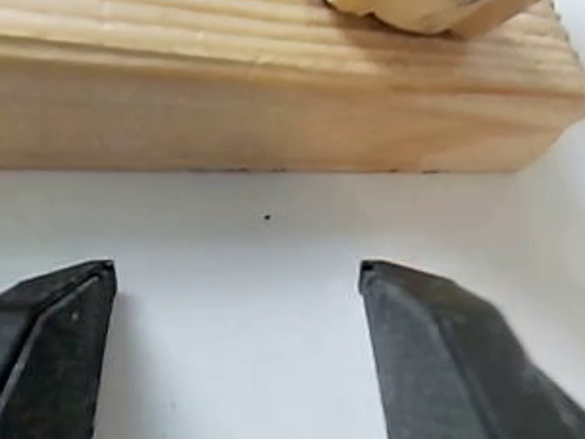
### How far is the point at 562,87 from the point at 87,332?
A. 12.0 centimeters B. 22.5 centimeters
A

### Depth reading at the point at 283,351?
A. 26.2 centimeters B. 10.8 centimeters C. 40.8 centimeters D. 16.8 centimeters
B

### what is distance of the point at 222,393 to the camera
A. 19.4 centimeters B. 5.0 centimeters C. 2.5 centimeters D. 9.8 centimeters
D

### Depth to the point at 482,106, please.
A. 8.8 centimeters B. 13.1 centimeters
B

